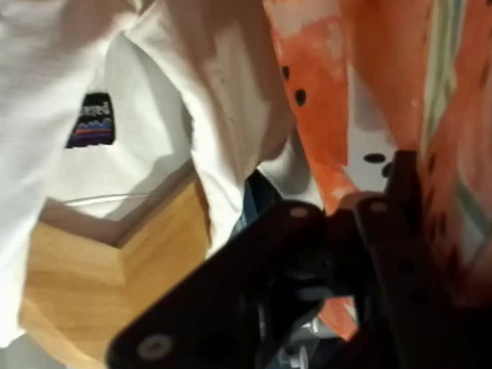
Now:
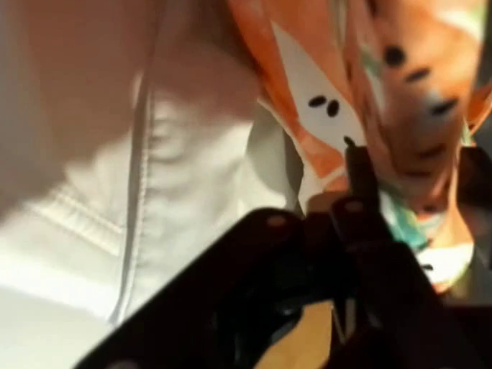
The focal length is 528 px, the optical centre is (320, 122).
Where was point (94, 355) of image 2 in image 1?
on the gripper
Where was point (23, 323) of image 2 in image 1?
out of view
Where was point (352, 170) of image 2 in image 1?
on the gripper
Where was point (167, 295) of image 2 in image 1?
on the gripper
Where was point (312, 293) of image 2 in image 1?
on the gripper
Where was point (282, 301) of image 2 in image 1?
on the gripper
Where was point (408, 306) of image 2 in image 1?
on the gripper
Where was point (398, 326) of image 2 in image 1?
on the gripper
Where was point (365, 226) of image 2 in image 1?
on the gripper
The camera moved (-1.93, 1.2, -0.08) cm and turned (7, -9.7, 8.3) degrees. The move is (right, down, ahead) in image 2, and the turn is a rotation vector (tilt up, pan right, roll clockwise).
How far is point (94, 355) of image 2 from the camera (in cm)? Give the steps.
Same point in image 1: it moves with the camera, so can't triangulate
Depth ≈ 8.2 cm
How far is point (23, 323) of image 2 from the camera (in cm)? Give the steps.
Same point in image 1: out of view, so can't triangulate
Depth ≈ 18.3 cm
